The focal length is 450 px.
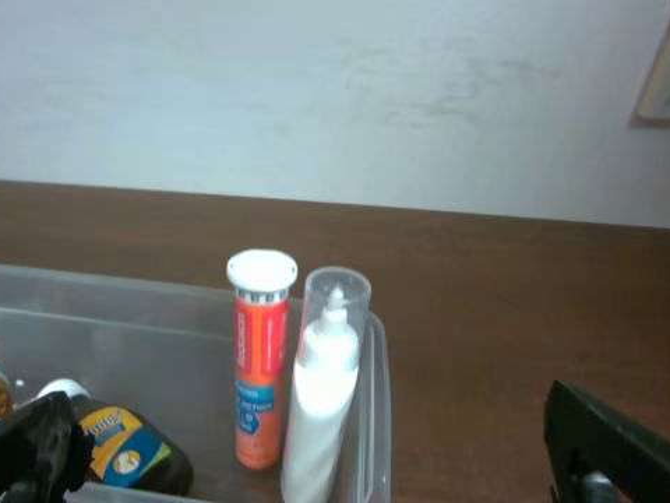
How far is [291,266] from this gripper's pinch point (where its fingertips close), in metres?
0.131

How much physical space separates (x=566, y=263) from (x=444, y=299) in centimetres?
17.5

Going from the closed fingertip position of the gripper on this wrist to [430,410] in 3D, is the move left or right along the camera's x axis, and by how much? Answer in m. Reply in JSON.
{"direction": "right", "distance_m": 0.077}

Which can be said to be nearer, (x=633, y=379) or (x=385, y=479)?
(x=385, y=479)

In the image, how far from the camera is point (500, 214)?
0.633m

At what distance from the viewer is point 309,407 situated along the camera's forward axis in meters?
0.208

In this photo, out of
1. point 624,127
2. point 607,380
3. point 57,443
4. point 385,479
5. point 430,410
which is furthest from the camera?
point 624,127

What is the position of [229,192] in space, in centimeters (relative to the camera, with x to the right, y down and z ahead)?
(-15.0, -8.4, 62.7)

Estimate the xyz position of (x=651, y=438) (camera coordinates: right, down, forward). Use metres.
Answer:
(0.048, 0.028, 0.073)

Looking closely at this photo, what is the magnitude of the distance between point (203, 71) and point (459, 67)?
307 mm

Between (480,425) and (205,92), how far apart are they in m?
0.477

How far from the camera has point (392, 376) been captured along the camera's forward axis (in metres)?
0.358

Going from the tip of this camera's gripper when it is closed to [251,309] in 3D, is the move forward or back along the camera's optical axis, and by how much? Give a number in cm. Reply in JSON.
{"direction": "forward", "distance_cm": 12.0}

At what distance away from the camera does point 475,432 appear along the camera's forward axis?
321 millimetres

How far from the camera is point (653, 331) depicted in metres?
0.436

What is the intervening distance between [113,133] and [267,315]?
0.493 metres

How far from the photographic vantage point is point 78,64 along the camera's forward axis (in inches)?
21.31

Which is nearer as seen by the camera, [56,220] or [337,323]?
[337,323]

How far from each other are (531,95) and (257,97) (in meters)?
0.327

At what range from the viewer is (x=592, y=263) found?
538 mm

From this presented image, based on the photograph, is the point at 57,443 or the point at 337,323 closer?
the point at 57,443

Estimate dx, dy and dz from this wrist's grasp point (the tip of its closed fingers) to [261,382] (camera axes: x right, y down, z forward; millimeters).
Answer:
(-30, 35, 146)

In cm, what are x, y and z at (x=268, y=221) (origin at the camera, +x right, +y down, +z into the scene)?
(-8.5, -3.8, 56.7)

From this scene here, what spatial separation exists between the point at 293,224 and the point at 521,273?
264 millimetres

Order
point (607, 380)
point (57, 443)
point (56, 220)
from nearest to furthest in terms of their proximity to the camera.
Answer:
1. point (57, 443)
2. point (607, 380)
3. point (56, 220)

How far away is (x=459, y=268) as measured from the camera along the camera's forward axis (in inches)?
19.89

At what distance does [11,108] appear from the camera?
0.569m
